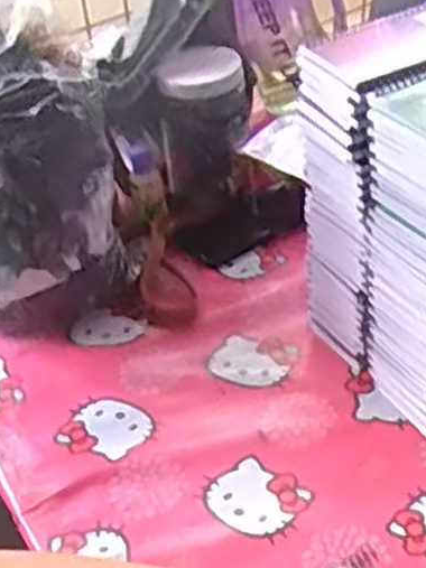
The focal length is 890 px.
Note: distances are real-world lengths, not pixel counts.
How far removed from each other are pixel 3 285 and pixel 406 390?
396 millimetres

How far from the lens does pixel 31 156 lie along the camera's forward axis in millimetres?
809

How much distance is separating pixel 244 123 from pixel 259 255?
15.7cm

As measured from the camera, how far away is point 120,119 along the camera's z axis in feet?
3.412

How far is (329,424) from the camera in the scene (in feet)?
2.573

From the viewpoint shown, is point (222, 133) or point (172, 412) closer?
point (172, 412)

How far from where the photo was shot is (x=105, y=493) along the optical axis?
29.28 inches

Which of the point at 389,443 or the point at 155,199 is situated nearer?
the point at 389,443

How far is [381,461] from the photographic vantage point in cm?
74.3

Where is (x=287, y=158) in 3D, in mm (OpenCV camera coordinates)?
(88, -148, 1082)

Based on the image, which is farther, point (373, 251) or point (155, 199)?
point (155, 199)

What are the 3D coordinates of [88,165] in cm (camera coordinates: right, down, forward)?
(-11.5, -10.8, 83.2)

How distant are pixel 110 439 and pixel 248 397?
133mm

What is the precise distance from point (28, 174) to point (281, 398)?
30.7cm

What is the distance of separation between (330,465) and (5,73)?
17.09 inches

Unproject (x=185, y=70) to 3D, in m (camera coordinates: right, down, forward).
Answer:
(-0.031, -0.239, 1.029)

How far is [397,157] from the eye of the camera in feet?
2.155

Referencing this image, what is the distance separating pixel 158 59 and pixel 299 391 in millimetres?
421

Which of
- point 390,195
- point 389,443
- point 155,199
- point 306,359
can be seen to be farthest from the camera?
point 155,199

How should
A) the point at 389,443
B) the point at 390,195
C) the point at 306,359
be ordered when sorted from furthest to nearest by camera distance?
the point at 306,359
the point at 389,443
the point at 390,195

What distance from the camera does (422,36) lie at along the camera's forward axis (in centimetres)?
90.7

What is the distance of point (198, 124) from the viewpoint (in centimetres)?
102.3

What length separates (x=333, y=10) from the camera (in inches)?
47.87
